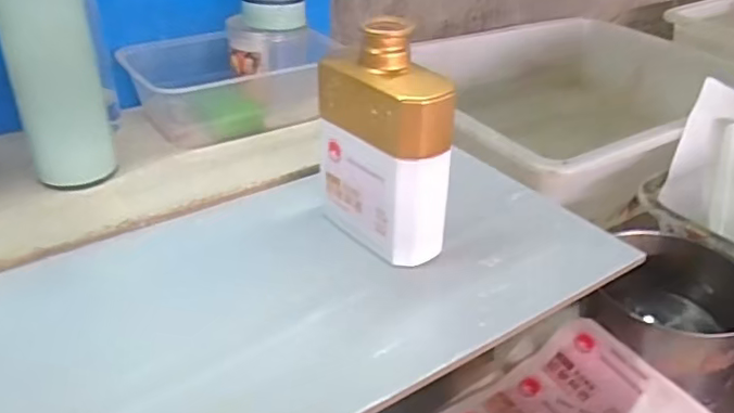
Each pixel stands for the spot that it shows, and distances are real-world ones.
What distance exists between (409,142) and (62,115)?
10.92 inches

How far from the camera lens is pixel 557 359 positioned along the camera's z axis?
0.53 metres

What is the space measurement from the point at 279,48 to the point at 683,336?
459 millimetres

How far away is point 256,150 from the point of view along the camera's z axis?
0.59m

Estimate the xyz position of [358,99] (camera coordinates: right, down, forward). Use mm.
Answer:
(-5, -72, 425)

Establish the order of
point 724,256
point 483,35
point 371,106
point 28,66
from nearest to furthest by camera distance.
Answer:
point 371,106 < point 28,66 < point 724,256 < point 483,35

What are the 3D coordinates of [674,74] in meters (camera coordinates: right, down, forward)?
(0.478, -0.205, 0.962)

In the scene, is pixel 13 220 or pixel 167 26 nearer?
pixel 13 220

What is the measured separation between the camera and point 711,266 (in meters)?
0.54

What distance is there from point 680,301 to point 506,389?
0.595ft

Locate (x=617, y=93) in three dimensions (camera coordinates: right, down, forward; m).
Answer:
(0.401, -0.181, 0.997)

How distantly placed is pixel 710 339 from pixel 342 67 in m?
0.35

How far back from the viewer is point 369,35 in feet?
1.37

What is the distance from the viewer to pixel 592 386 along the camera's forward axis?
0.52 m

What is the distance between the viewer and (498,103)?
1.01 meters

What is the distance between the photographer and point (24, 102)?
0.48m

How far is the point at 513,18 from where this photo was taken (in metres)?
0.97

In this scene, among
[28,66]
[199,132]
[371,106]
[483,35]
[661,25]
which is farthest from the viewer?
[661,25]

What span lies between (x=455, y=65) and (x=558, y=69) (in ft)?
0.58

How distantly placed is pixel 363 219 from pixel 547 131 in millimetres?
652

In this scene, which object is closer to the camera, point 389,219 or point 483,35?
point 389,219

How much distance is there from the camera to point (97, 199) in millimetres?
520
